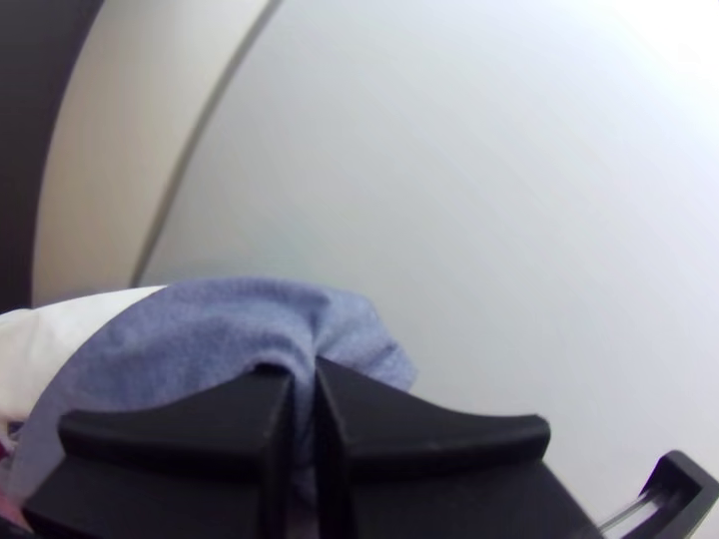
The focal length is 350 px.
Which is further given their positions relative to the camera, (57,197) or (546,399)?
(57,197)

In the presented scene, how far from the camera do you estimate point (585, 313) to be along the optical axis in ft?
1.231

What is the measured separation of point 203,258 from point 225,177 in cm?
14.1

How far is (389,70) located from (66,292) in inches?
39.30

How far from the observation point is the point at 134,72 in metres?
0.502

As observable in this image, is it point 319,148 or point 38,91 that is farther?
point 38,91

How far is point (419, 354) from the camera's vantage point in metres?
0.454

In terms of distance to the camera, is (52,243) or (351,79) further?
(52,243)

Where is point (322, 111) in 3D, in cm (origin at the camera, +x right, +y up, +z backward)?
(-4.4, 21.1, -42.3)

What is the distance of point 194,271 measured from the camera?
53.9cm

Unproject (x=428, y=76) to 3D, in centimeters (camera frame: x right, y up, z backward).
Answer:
(9.4, 23.5, -37.2)

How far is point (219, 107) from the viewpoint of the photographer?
467 millimetres

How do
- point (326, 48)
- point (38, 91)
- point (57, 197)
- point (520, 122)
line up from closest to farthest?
point (520, 122)
point (326, 48)
point (38, 91)
point (57, 197)

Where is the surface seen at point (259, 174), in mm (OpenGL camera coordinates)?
(-142, 139, -470)

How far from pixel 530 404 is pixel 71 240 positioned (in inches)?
41.67

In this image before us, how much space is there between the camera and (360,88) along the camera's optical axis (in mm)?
400

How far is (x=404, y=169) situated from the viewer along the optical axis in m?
0.411

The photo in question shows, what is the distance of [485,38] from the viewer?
0.337 m

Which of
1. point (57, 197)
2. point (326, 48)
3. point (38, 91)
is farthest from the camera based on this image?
point (57, 197)

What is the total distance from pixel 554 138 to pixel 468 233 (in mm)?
164

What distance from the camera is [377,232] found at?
0.439 m

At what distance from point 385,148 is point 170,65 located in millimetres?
432

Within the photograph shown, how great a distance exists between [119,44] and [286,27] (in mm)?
451
